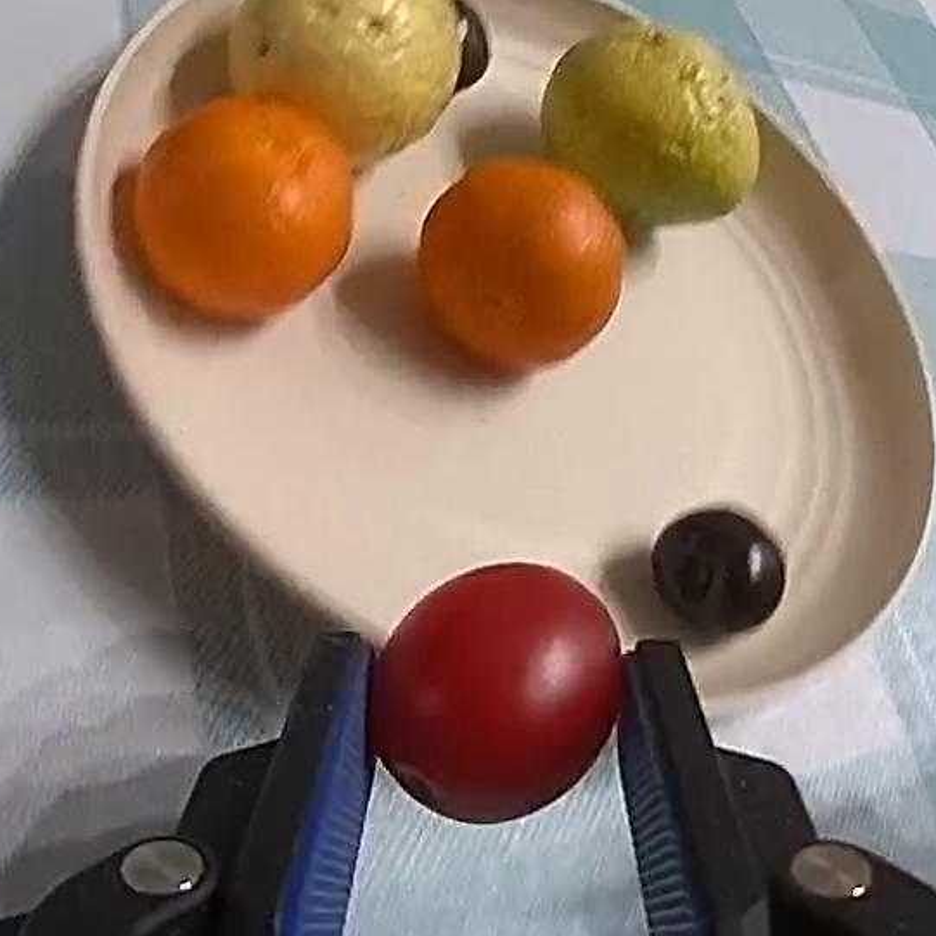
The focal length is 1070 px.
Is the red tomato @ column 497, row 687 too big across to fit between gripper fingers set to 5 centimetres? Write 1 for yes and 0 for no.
0

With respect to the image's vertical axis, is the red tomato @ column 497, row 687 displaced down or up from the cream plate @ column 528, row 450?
down

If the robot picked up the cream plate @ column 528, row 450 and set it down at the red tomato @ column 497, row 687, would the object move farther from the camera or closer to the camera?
closer

